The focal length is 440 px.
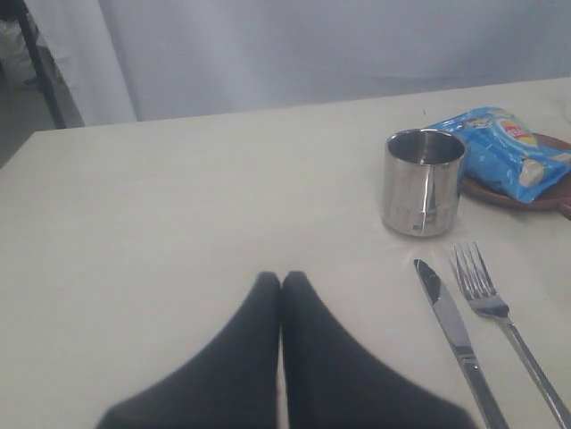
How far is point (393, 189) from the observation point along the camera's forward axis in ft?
1.29

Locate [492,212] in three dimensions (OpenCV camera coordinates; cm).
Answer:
(20.3, 1.7, 43.2)

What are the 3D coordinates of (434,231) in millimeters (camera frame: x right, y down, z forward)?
(137, 33, 399)

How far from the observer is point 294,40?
2.517ft

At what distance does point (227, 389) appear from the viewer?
6.2 cm

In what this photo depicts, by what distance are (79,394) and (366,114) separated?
1.660 ft

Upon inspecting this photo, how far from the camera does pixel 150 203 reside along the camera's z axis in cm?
50.3

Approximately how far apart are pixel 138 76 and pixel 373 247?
58.6 cm

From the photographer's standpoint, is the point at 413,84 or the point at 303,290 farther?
the point at 413,84

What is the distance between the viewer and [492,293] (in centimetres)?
34.3

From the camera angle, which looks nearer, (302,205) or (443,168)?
(443,168)

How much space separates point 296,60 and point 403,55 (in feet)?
0.63

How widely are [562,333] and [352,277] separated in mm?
153

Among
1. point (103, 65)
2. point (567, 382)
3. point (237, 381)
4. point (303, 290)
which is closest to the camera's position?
point (237, 381)

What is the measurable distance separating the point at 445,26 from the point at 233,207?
0.54m

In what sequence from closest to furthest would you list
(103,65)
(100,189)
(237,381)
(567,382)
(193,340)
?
(237,381), (567,382), (193,340), (100,189), (103,65)

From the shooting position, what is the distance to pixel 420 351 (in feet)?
1.01

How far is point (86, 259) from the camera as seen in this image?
16.95 inches

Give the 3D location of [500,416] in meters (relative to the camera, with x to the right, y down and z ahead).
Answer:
(0.129, 0.132, 0.264)

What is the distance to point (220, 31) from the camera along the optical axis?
75.5cm

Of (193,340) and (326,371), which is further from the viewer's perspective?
(193,340)

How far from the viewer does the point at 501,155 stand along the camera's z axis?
421 mm

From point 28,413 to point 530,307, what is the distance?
36.7cm
